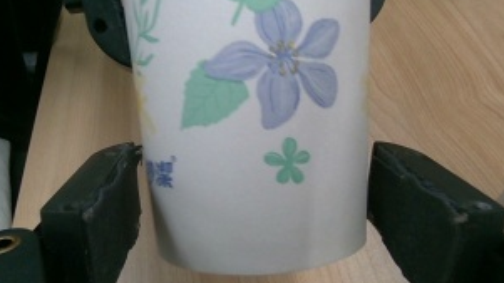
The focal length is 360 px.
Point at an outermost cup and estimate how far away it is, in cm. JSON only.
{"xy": [246, 15], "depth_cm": 6.8}
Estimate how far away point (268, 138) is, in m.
0.070
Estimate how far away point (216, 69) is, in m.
0.069
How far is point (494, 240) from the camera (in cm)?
6.3
